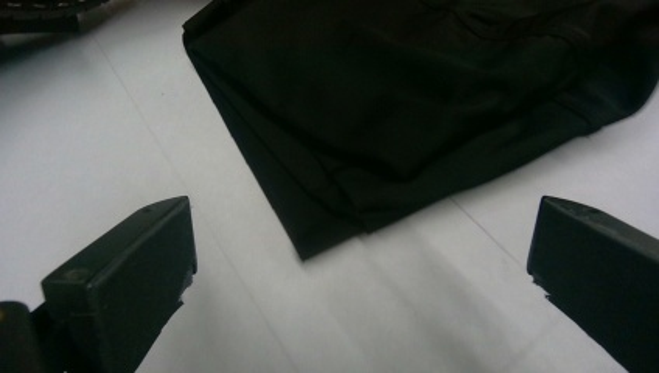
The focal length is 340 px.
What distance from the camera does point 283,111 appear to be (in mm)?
158

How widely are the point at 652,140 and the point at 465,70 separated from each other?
9.1 centimetres

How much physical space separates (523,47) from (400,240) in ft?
0.33

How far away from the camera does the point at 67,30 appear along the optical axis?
8.62 inches

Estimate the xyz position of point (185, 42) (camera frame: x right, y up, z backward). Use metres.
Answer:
(-0.081, 0.083, -0.192)

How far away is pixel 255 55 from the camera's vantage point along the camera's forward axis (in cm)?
17.3

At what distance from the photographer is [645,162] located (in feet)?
0.48

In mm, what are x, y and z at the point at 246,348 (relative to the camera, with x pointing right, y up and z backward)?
(-31, -61, -128)

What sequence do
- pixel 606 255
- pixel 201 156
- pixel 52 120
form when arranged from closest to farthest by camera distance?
pixel 606 255
pixel 201 156
pixel 52 120

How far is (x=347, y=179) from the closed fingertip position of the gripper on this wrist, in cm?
2.8

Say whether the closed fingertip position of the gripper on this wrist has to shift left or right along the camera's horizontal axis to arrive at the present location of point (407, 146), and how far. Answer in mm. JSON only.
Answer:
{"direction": "right", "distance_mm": 23}

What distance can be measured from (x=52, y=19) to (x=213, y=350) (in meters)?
0.22

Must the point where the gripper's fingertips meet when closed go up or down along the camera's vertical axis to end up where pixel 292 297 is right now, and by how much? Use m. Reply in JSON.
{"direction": "down", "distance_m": 0.036}

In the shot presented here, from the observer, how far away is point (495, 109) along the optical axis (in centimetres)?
14.0

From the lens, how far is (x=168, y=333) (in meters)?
0.13

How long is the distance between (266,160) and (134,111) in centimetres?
8.9

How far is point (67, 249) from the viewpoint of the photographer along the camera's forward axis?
15.4cm

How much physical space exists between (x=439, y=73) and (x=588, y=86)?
0.07 meters

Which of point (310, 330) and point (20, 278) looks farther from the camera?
point (20, 278)

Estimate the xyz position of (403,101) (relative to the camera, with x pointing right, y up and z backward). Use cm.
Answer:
(3.3, 3.8, -14.8)

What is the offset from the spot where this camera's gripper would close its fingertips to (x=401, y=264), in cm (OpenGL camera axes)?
(2.1, -2.3, -2.4)

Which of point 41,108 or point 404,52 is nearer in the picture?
point 404,52

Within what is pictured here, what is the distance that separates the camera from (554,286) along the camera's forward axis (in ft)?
0.28

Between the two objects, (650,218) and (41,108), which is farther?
(41,108)

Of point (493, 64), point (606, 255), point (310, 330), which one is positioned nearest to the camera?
point (606, 255)

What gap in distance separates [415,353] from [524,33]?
0.15m

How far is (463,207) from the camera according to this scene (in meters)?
0.14
